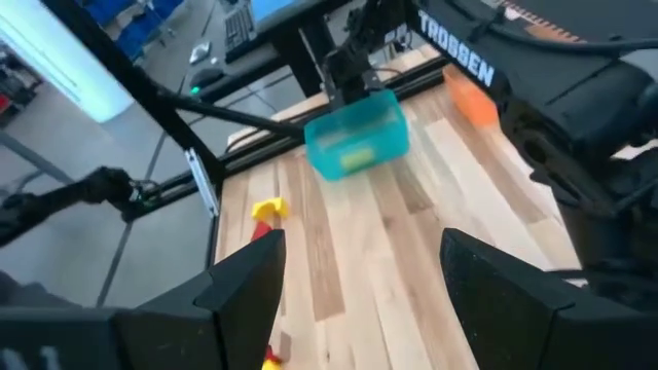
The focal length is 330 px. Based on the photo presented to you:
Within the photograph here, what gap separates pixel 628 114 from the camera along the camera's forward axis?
20.0cm

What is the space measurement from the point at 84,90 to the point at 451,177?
4585mm

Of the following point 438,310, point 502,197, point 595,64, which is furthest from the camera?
point 502,197

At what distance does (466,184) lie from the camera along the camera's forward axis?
0.514 metres

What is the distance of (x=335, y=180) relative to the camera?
63.6 centimetres

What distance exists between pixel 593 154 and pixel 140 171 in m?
3.236

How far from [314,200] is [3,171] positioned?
3.961 metres

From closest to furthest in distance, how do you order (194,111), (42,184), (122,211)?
(194,111), (122,211), (42,184)

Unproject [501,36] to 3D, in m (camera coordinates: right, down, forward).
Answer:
(0.130, -0.117, 0.257)

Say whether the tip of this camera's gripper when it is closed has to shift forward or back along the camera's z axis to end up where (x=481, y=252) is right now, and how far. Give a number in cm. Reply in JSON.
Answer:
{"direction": "back", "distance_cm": 2.2}

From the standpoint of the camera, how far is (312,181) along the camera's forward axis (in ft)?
2.168

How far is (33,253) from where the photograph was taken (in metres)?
2.640

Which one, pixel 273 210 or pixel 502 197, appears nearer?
pixel 502 197

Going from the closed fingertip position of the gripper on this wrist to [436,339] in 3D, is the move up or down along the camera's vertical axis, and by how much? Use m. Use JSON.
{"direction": "down", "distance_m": 0.161}

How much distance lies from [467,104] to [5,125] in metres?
6.311

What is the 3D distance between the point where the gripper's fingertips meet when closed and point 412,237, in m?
0.401

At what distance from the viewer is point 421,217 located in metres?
0.508

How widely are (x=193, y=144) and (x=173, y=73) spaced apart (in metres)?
3.676

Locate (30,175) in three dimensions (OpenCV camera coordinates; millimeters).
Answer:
(-2621, -104, 2867)

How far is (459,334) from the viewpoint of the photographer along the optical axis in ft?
1.263

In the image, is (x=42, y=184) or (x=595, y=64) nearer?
(x=595, y=64)

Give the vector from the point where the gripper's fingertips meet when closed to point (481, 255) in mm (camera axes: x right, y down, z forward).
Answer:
(27, -1, -25)

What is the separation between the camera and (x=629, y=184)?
197 millimetres

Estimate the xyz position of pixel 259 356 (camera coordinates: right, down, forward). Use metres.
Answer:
(-0.018, 0.041, 0.081)

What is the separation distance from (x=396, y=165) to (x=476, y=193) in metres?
0.150

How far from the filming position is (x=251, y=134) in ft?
2.750

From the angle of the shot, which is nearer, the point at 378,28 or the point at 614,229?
the point at 614,229
